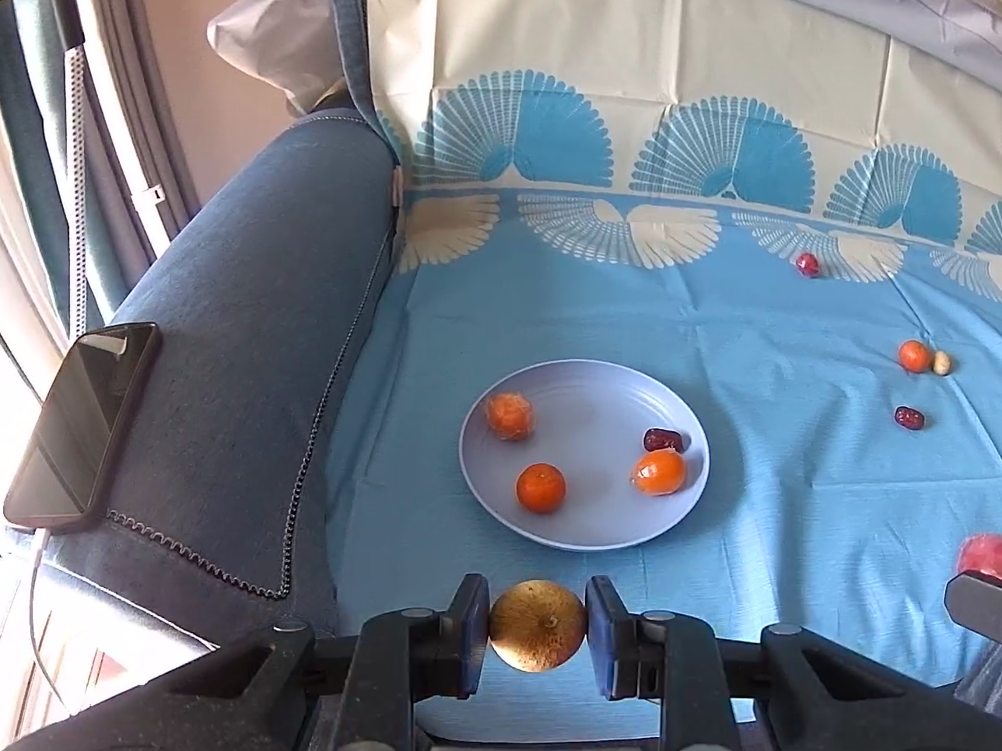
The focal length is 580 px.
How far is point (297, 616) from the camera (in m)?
0.32
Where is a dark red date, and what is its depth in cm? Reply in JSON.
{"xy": [663, 441], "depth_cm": 46.7}
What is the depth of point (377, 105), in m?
0.65
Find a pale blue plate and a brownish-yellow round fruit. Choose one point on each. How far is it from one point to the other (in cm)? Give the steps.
Pale blue plate: pixel (597, 532), depth ≈ 42.4 cm
Brownish-yellow round fruit: pixel (537, 627), depth ≈ 13.1 cm
Offset across the image ≈ 4.7 cm
Depth offset = 42.4 − 13.1 = 29.3 cm
Distance = √(offset across the image² + depth offset²) = √(4.7² + 29.3²) = 29.7 cm
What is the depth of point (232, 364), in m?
0.35
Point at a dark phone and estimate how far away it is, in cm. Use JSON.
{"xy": [78, 427], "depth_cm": 26.8}
